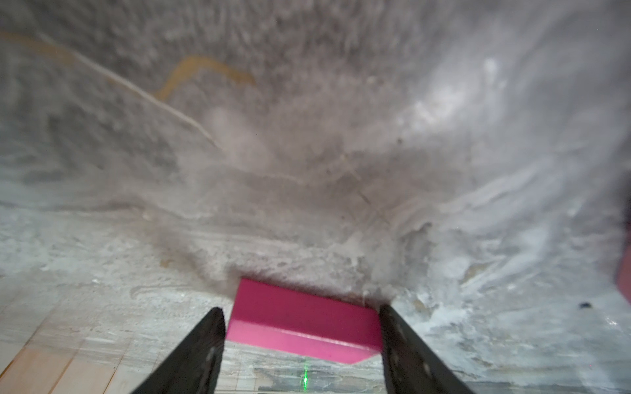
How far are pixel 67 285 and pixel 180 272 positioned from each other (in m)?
0.07

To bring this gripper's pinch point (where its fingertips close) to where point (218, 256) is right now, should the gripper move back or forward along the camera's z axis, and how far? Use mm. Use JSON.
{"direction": "back", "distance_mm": 17}

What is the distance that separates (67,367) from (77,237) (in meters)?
0.43

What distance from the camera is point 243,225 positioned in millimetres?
64

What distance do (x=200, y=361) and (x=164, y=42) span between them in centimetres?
8.4

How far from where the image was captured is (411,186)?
0.162 ft

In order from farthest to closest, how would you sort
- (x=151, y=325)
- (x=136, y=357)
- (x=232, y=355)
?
(x=136, y=357) → (x=232, y=355) → (x=151, y=325)

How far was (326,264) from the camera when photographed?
74mm

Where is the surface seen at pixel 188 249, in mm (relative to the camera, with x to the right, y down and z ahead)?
(-40, 17, 76)

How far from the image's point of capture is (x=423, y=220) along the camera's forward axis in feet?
0.18

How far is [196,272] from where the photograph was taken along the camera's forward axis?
0.09 m

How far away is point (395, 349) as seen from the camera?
79 millimetres

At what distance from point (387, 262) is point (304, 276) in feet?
0.10

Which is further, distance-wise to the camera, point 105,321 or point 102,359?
point 102,359

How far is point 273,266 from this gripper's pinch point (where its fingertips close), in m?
0.03

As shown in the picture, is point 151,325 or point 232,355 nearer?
point 151,325

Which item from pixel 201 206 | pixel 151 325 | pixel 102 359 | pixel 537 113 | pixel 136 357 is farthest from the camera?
pixel 102 359

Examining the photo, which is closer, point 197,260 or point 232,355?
point 197,260

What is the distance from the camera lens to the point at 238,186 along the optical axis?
0.05 m

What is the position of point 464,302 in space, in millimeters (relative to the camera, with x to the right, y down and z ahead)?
(61, 38, 84)

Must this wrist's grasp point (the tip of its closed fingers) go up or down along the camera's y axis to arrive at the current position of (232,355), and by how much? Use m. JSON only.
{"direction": "down", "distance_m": 0.073}

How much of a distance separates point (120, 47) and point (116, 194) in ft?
0.13

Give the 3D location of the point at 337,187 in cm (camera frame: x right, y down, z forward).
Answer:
(0.8, -0.2, 5.1)

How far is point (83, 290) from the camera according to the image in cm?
11.4

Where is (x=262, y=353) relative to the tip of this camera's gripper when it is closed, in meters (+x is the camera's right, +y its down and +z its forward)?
(-0.032, 0.062, 0.072)

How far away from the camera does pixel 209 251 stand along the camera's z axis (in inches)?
3.00

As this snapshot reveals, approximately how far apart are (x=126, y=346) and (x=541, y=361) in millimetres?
308
